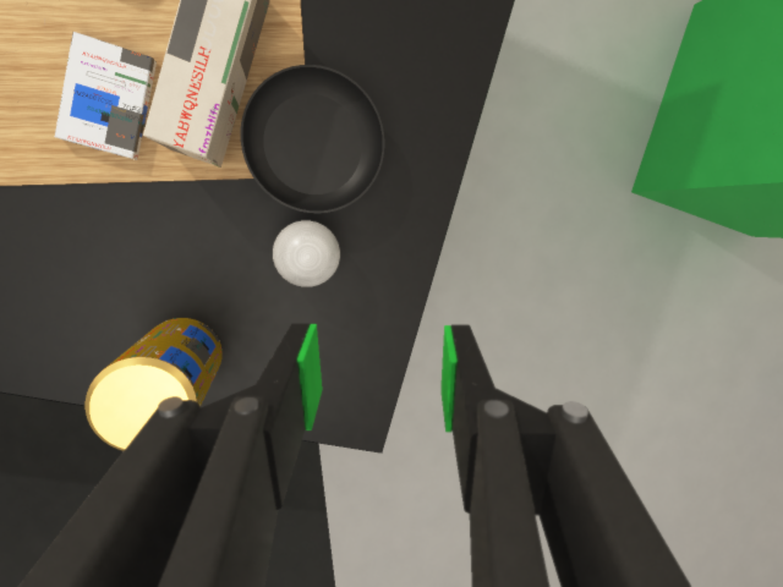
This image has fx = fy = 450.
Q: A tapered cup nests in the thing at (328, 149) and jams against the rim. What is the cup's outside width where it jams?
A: 11 cm
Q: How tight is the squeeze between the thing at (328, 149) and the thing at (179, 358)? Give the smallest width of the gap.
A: 13 cm
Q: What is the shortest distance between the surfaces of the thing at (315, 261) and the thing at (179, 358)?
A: 8 cm
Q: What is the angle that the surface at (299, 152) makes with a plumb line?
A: 90 deg
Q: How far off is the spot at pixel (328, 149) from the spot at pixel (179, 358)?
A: 21 cm
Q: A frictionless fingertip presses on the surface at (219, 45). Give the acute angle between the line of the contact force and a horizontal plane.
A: 90 deg
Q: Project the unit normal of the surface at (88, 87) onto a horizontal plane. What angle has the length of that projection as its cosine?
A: 90 deg
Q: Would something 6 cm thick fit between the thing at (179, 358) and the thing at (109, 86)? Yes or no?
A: Yes
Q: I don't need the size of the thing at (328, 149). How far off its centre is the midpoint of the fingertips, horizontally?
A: 10 cm
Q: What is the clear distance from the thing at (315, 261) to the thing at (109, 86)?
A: 13 cm
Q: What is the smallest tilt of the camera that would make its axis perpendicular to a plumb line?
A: 74 deg
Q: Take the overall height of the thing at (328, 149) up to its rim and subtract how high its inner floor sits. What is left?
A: 2 cm
